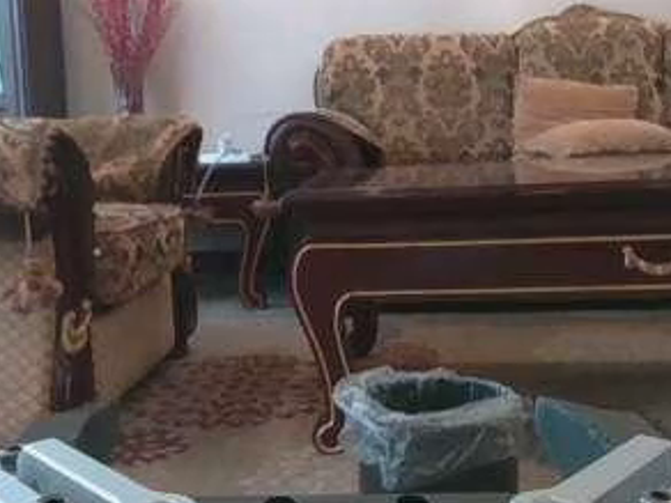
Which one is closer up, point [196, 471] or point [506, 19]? Point [196, 471]
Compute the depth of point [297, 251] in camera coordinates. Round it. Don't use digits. One hundred seventy-three centimetres
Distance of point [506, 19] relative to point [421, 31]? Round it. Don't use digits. Thirty-five centimetres
